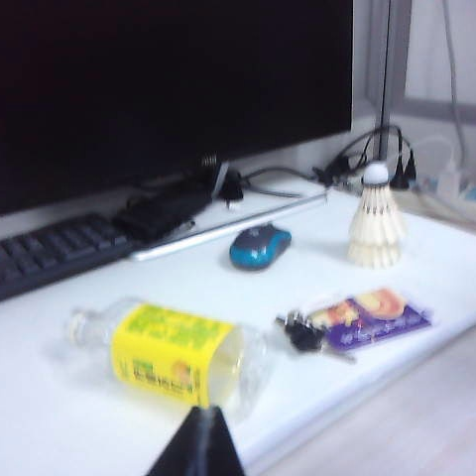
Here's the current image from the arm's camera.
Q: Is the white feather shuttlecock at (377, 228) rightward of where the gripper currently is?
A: yes
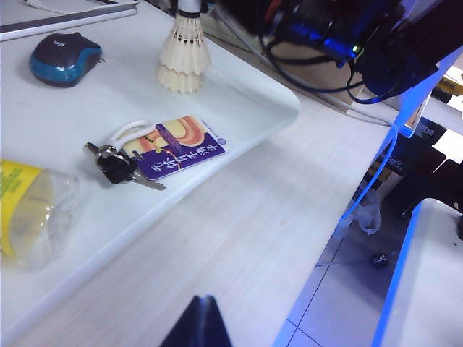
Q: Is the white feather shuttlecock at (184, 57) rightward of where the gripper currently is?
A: no
